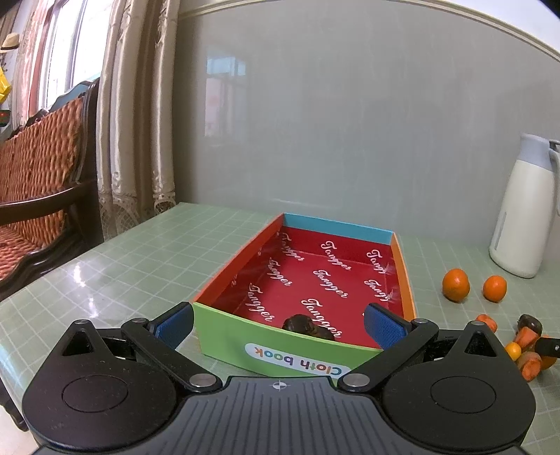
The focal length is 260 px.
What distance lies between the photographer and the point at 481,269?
36.3cm

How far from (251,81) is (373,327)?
0.563m

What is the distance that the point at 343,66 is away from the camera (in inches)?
17.05

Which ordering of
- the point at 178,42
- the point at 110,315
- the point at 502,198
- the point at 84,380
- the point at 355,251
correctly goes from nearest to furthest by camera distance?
the point at 84,380, the point at 110,315, the point at 355,251, the point at 502,198, the point at 178,42

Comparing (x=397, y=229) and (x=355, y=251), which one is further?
(x=397, y=229)

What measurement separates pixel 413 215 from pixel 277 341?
451 mm

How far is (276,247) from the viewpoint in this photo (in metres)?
0.363

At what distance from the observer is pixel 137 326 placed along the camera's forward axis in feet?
0.284

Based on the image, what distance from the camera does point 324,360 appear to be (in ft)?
0.515

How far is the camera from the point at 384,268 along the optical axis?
0.351 meters

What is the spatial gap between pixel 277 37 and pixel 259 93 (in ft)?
0.466

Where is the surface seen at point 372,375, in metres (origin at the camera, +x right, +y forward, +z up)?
(0.026, 0.063, -0.037)

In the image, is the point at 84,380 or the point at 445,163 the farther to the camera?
the point at 445,163

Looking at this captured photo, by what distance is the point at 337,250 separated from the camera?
371mm

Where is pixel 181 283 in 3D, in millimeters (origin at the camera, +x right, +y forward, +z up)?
(-118, 295, -50)

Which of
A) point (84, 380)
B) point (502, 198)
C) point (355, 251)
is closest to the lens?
point (84, 380)

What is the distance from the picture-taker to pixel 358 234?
35.4cm

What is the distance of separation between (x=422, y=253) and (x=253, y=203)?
382 mm

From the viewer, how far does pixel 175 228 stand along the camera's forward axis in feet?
1.485

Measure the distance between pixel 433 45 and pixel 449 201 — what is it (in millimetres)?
335

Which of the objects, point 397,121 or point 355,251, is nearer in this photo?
point 355,251

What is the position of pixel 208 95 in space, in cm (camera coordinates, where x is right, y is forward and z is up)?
(-17.4, 54.4, 35.3)

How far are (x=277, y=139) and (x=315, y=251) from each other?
286 mm
